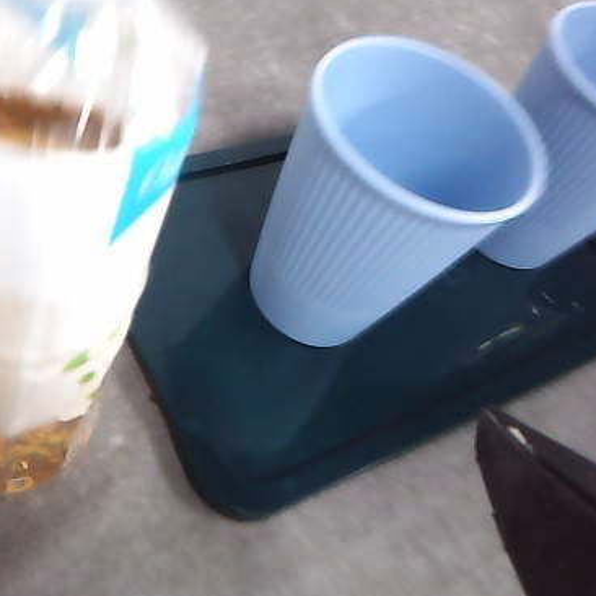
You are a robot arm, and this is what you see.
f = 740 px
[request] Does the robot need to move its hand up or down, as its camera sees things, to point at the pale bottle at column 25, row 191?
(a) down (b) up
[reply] b
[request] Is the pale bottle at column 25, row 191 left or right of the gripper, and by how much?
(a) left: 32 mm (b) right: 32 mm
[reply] a
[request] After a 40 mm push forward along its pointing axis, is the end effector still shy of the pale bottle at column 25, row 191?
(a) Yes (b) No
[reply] b
